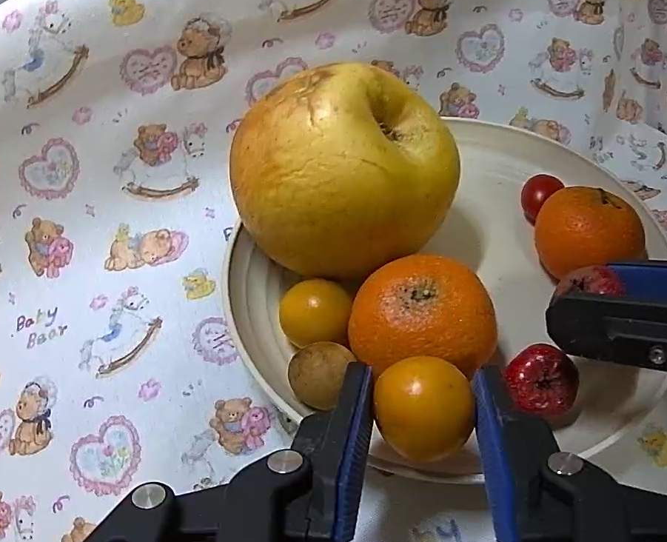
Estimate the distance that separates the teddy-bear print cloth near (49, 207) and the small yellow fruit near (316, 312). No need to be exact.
17 centimetres
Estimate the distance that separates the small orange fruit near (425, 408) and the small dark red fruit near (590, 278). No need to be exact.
7 centimetres
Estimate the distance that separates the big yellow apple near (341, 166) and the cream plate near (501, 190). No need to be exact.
12 centimetres
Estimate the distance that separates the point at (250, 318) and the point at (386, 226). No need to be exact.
6 centimetres
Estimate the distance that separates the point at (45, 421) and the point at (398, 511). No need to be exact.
16 centimetres
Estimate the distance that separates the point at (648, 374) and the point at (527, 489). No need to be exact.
10 centimetres
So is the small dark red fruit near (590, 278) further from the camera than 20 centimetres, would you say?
No
